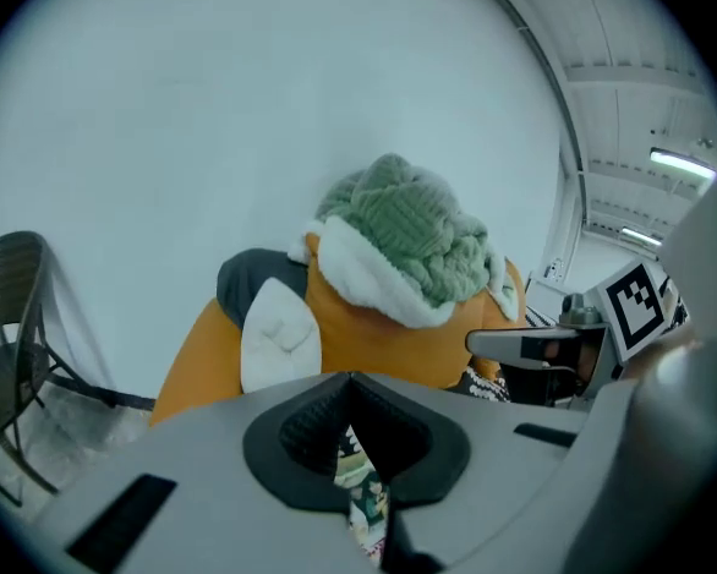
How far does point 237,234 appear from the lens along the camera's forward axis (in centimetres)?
36.4

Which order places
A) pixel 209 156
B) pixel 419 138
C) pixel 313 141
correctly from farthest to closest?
pixel 419 138, pixel 313 141, pixel 209 156

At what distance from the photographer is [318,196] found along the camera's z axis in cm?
40.9

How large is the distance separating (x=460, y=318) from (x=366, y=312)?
0.254 metres

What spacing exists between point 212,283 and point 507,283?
901 millimetres

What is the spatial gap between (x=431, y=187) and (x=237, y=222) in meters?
0.405

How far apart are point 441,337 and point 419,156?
515mm

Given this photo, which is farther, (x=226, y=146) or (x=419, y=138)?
(x=419, y=138)

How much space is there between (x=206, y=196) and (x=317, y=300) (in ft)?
1.100

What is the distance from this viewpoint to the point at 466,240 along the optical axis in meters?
0.393

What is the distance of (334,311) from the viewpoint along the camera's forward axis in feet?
1.059

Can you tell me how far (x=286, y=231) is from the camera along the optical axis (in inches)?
16.05

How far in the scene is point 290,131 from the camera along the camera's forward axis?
0.327 meters

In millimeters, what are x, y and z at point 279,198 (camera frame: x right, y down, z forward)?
(-178, -200, 375)

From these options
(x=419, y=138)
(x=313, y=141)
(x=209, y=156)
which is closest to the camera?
(x=209, y=156)

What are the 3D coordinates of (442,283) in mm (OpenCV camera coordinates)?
(171, -7, 363)

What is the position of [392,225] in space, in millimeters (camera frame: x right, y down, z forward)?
(59, -106, 310)

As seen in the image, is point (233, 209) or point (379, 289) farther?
point (233, 209)

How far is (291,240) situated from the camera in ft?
1.374

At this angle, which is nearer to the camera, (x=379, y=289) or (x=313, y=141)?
(x=379, y=289)

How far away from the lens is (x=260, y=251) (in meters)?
0.364

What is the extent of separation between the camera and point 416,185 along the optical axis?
294 millimetres

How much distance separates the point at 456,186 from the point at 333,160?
18.27 inches
